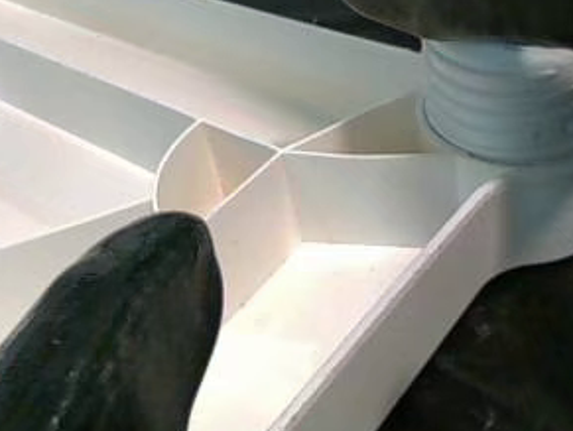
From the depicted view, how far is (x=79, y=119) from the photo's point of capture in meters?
0.259

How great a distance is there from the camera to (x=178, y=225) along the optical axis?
0.307 ft

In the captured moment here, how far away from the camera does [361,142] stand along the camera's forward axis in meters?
0.205

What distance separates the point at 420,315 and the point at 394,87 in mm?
74

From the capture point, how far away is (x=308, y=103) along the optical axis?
0.820ft

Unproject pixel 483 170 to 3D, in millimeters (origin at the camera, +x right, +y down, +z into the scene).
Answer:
(45, -10, 181)

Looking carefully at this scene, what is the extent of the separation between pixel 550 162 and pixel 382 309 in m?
0.052

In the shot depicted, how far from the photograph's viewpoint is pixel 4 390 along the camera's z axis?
6.7cm

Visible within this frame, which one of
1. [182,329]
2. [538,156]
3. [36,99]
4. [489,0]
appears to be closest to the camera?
[182,329]

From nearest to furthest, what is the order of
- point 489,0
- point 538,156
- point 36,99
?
point 489,0
point 538,156
point 36,99

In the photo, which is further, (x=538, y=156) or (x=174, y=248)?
(x=538, y=156)

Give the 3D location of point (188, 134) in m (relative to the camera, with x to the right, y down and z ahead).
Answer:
(-0.025, -0.021, 0.211)

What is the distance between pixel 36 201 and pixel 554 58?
0.160 m

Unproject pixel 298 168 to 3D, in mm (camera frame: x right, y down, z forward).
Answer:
(3, -12, 201)

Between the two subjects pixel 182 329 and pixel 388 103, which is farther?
pixel 388 103

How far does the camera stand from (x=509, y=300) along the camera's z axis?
0.641ft

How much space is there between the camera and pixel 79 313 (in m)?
0.074

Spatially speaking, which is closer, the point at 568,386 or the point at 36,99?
the point at 568,386

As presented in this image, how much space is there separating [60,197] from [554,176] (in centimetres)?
14.6

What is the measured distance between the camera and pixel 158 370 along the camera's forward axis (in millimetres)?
79

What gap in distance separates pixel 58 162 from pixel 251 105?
0.063m

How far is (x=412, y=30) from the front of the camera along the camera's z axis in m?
0.155

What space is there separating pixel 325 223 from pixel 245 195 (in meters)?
0.025
